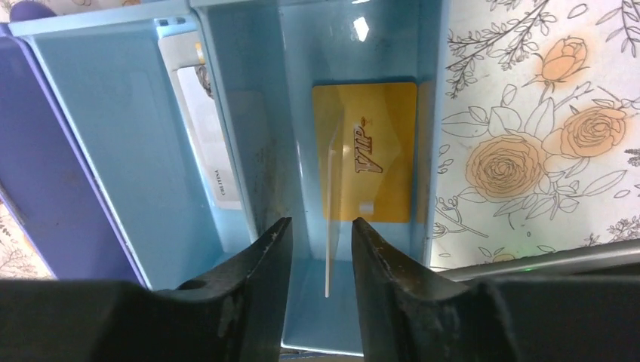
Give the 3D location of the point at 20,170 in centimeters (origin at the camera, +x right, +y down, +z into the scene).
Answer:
(-17.0, -0.8, 18.2)

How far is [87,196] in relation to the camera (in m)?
0.22

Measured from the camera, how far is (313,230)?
215 mm

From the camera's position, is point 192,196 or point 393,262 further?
point 192,196

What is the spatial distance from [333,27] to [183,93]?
0.09 metres

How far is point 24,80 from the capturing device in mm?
180

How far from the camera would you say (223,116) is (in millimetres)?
116

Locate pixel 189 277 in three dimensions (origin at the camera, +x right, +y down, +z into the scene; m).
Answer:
(-0.087, 0.060, 0.211)

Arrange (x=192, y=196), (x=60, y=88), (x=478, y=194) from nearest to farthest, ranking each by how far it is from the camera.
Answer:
(x=60, y=88)
(x=478, y=194)
(x=192, y=196)

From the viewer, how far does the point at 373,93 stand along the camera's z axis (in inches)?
6.64

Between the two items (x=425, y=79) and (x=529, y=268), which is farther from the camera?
(x=529, y=268)

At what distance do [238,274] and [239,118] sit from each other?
0.209 ft

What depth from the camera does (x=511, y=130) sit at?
16.6 centimetres

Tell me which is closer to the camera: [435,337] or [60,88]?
[435,337]

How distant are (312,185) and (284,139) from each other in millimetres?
41

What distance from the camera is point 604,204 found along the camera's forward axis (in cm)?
17.3

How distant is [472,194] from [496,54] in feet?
0.25

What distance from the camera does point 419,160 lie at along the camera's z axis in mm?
167

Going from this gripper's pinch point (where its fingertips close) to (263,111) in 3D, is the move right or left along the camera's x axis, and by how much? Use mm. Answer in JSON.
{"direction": "left", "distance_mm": 26}

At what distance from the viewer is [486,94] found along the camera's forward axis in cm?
16.1

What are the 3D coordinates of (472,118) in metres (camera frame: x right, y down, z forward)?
(0.077, -0.034, 0.167)

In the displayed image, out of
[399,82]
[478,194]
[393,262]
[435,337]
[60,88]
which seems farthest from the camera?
[478,194]

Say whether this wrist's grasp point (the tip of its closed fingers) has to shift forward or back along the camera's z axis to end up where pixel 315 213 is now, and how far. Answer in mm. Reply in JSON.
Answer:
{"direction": "forward", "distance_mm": 60}

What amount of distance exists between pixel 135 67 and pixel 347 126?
0.376 ft

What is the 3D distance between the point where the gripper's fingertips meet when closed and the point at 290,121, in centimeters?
6.5

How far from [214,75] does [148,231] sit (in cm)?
10.8

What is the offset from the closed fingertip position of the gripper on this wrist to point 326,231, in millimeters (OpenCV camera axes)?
(3, 12, 63)
